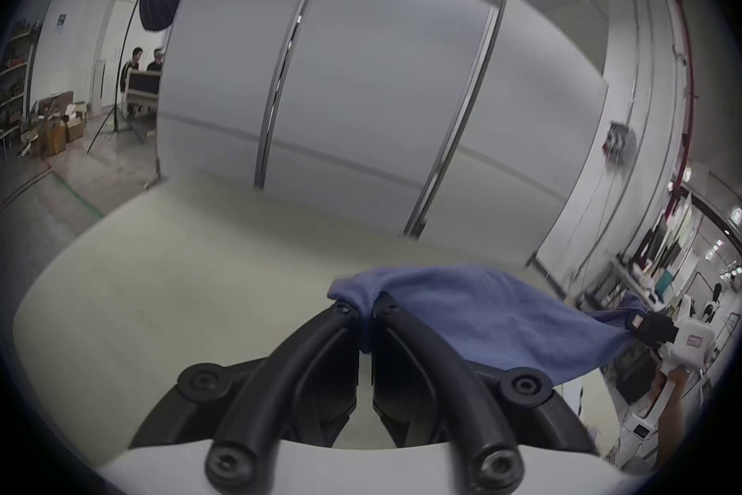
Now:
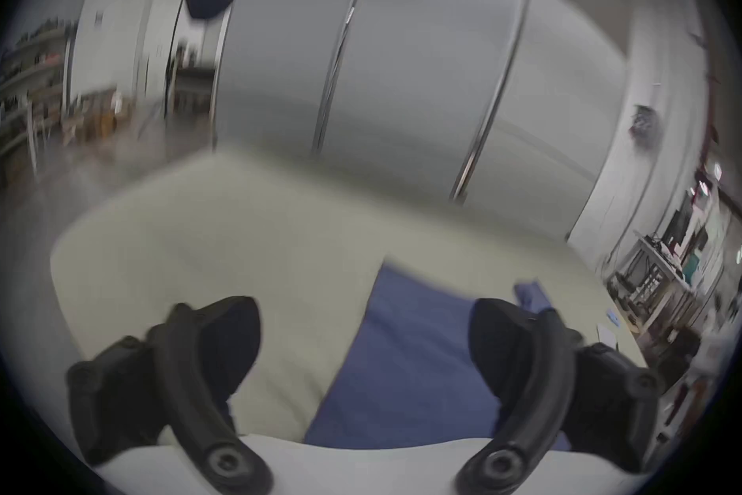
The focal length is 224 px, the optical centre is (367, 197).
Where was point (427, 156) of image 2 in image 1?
[383, 185]
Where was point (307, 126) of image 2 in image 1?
[248, 154]
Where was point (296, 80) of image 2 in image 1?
[234, 100]
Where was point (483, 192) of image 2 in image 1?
[446, 221]
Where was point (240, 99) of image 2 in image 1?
[178, 122]
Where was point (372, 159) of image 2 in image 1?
[321, 190]
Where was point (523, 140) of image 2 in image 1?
[491, 163]
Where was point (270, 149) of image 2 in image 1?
[200, 193]
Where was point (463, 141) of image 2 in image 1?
[423, 168]
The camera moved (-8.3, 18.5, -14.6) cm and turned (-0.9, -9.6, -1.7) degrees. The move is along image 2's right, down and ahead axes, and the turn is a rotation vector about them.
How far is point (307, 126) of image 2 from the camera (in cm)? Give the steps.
In image 1: (248, 154)
Lens distortion: too large to triangulate
Estimated depth ≈ 142.7 cm
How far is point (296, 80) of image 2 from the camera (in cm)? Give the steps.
In image 1: (234, 100)
Lens distortion: too large to triangulate
Estimated depth ≈ 130.8 cm
